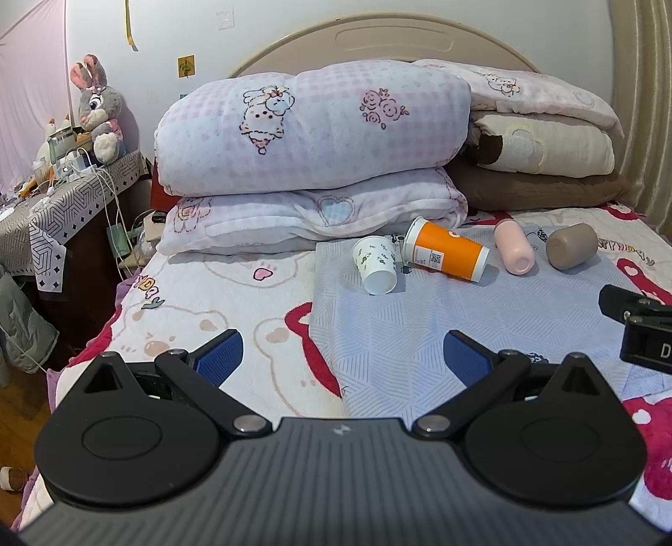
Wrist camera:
- A graduated filter darkens the photo progressively toward its top edge. Which of the pink cup at x=512, y=243 or the plush rabbit gets darkened more?
- the plush rabbit
- Raising the minimum range of a depth filter until one of the orange cup at x=432, y=247 or the plush rabbit is dropped, which goes first?
- the orange cup
- Which way should the pink cup at x=512, y=243 slide to get closer to the centre of the photo, left or right?
- left
- If x-coordinates increased from the right edge toward the left edge, would the orange cup at x=432, y=247 have a higher x-coordinate than the plush rabbit?
- no
- With a dark bar growing down from the image's top, would the plush rabbit stay uncovered longer than the pink cup at x=512, y=243?
- no
- If the plush rabbit were slid sideways to the nearer side edge of the photo, which edge would it reach, left or right?
- left
